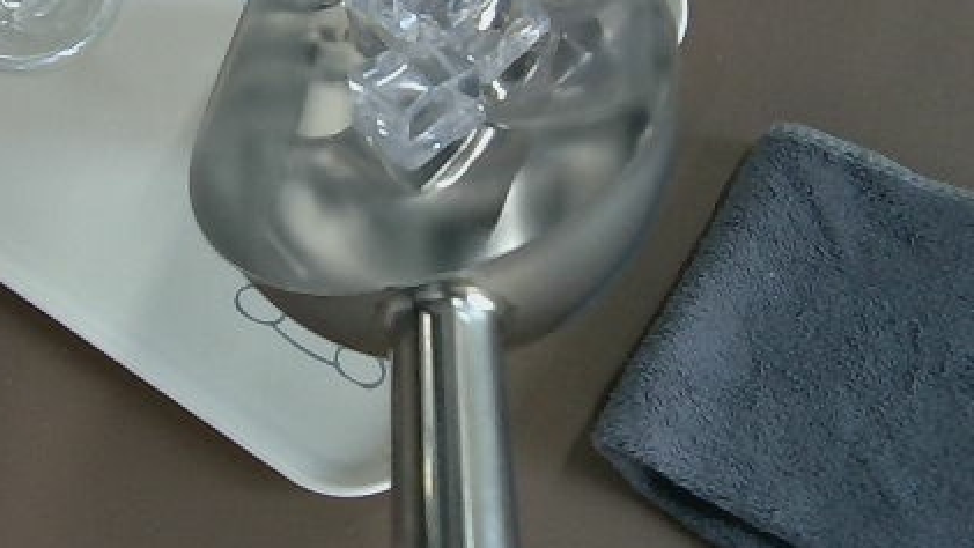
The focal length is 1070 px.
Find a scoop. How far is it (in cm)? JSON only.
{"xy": [459, 260], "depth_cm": 13.3}
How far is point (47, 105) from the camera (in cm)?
41.4
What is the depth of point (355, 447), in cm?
33.6
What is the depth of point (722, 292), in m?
0.325
